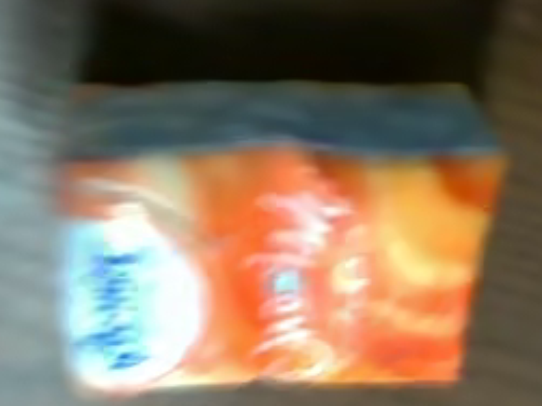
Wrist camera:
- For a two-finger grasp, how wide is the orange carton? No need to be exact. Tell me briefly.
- About 65 millimeters.
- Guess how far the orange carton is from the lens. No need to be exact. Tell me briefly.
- Close to 106 millimeters.
